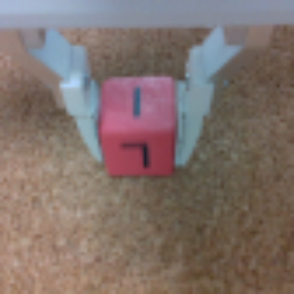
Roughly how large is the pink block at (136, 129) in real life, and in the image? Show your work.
Actual size ≈ 4.6 cm
Edges: (136, 78), (136, 173)
Size in the image = 173 - 78 = 95 px
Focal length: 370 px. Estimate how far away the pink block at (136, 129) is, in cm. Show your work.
Depth = focal length × actual size / size in the image = 370 × 4.6 / 95 = 17.9 cm
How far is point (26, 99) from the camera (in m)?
0.236
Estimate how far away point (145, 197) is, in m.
0.183
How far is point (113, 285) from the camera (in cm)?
16.1
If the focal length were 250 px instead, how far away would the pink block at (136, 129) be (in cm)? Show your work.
Depth = focal length × actual size / size in the image = 250 × 4.6 / 95 = 12.1 cm
